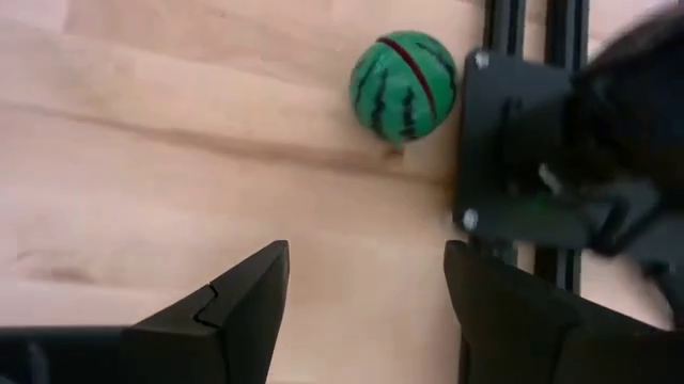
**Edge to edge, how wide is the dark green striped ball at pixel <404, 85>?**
around 6.1 centimeters

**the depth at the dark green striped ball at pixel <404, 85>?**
around 19.0 centimeters

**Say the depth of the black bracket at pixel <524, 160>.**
around 20.7 centimeters

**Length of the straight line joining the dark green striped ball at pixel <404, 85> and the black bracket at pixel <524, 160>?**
around 8.6 centimeters

